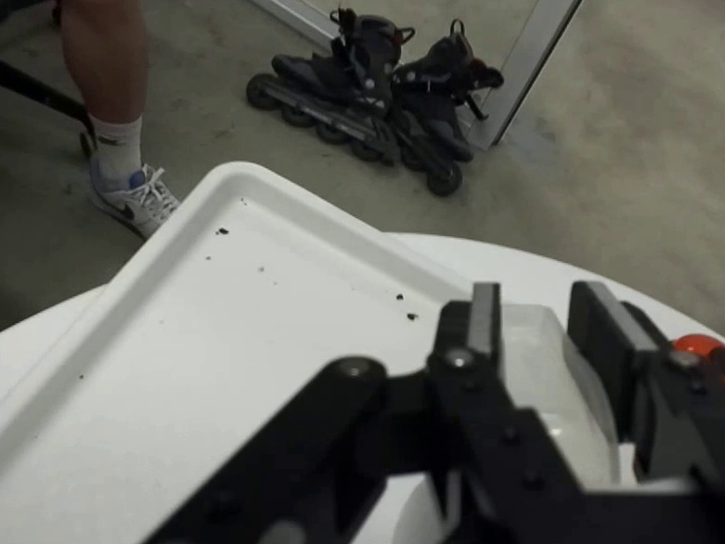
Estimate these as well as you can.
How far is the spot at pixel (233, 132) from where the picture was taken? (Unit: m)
roughly 1.6 metres
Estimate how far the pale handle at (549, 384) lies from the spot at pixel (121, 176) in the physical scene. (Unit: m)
roughly 1.3 metres
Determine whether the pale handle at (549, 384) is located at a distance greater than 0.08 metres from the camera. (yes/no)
yes
